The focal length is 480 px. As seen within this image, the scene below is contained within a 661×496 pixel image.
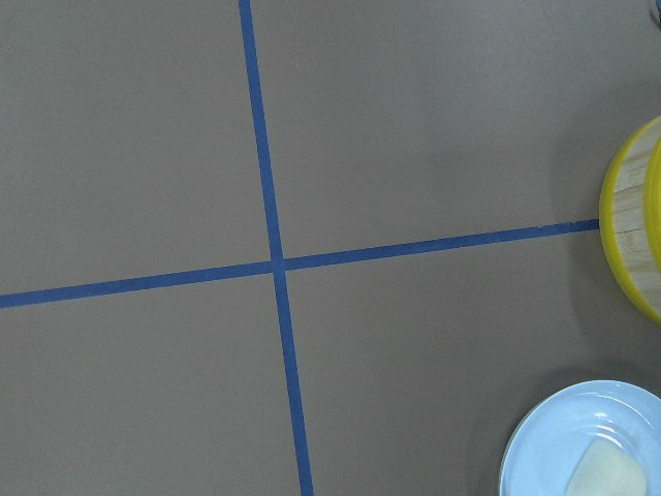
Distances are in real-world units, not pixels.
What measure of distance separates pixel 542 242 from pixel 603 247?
57 millimetres

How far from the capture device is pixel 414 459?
40.0cm

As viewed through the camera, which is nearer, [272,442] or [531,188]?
[272,442]

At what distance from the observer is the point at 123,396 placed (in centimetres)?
38.0

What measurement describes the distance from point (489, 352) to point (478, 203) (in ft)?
0.432

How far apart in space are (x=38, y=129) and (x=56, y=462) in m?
0.265

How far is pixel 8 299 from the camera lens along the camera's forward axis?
37.7 centimetres

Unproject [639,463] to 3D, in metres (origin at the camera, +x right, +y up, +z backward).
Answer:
(0.270, -0.186, -0.415)

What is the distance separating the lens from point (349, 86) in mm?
424

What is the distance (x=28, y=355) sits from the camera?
37.5 centimetres

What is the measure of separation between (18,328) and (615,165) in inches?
20.67

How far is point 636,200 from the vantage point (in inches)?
15.57

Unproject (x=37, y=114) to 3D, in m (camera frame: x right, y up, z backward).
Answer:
(-0.241, 0.112, -0.392)

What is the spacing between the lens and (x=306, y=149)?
41.5 centimetres

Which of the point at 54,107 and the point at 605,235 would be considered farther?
the point at 605,235

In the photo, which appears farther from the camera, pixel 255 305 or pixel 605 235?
pixel 605 235

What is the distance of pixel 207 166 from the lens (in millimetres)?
404

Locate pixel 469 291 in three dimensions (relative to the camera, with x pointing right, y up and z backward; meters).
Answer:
(0.121, -0.037, -0.419)

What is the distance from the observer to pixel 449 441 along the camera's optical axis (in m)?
0.405

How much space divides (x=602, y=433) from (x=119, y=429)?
40.4 centimetres

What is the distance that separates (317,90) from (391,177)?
0.100m
